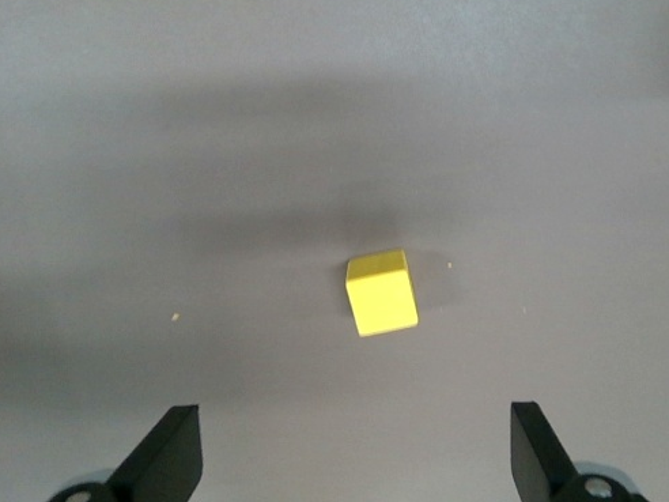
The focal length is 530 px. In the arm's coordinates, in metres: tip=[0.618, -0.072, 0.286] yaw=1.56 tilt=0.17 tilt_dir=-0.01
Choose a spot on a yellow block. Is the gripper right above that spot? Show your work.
Yellow block: at (377, 279)
Going straight down, the gripper lands at: (373, 195)
Error right in the image ≈ 0.003 m
Error up in the image ≈ -0.058 m
Image right, in the arm's axes = (cos(yaw), sin(yaw)) = (cos(1.56), sin(1.56)) = (0.011, 1.000)
Image up, in the arm's axes = (-sin(yaw), cos(yaw)) = (-1.000, 0.011)
Move = error right * image right + error up * image up = 0.003 * (0.011, 1.000) + (-0.058) * (-1.000, 0.011) = (0.058, 0.002) m
Target = tip + move = (0.618, -0.072) + (0.058, 0.002) = (0.676, -0.070) m
Distance to move = sqrt(0.058^2 + 0.002^2) = 0.058 m
Lined up (within 0.02 m)? 0.058 >= 0.02, so no
